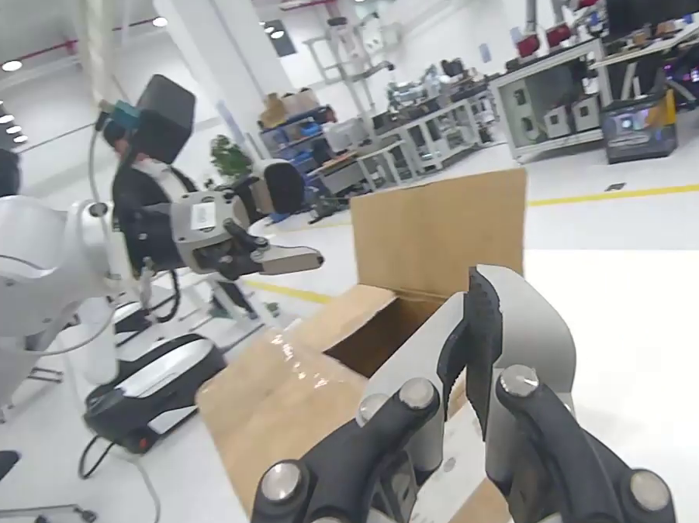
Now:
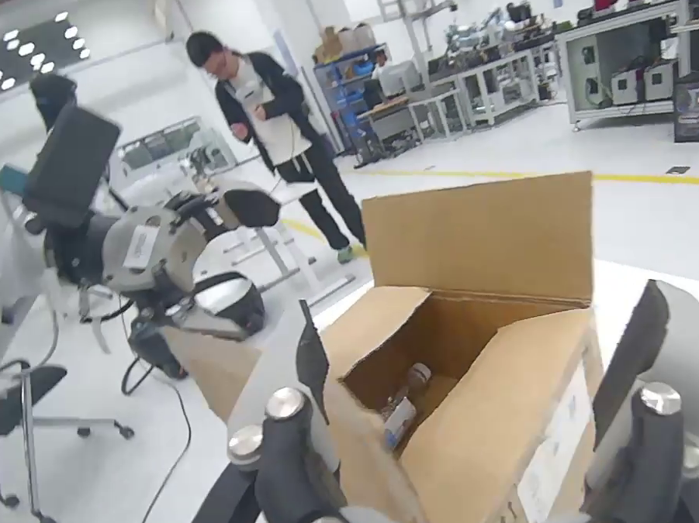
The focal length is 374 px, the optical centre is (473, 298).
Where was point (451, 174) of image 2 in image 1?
hidden
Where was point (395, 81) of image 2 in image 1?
[342, 138]
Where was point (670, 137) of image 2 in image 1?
[604, 160]
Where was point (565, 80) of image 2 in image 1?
[503, 123]
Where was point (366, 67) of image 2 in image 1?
[312, 128]
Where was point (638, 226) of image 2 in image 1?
[589, 239]
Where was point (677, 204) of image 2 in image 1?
[621, 216]
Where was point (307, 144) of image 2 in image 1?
hidden
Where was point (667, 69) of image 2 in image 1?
[592, 102]
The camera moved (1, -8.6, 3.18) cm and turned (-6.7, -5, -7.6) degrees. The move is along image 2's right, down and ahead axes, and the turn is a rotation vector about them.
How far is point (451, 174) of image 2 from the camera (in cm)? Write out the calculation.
In image 1: hidden, so can't triangulate
Depth by eye: about 367.5 cm
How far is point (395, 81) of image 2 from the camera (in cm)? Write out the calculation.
In image 1: (342, 138)
Lens distortion: small
Corrected for the turn = (342, 138) rotated by (6.7, 5, 7.6) degrees = (397, 73)
Shift in y = 73 - 81 = -8 px, too small to triangulate
Depth by eye: about 499.6 cm
